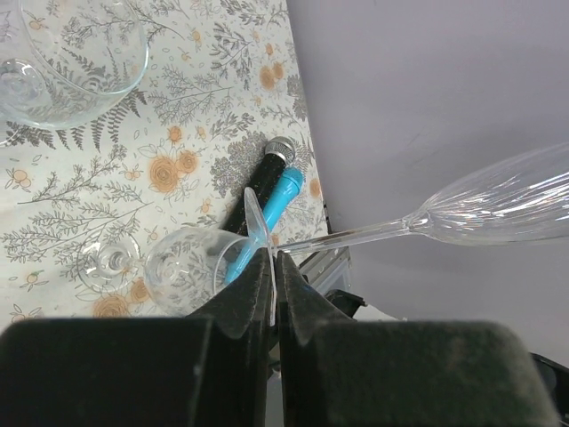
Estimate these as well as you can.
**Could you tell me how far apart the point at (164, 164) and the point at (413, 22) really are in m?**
About 0.479 m.

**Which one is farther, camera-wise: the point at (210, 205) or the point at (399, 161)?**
The point at (399, 161).

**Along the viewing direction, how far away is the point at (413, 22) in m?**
About 0.583 m.

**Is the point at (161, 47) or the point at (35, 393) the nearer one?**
The point at (35, 393).

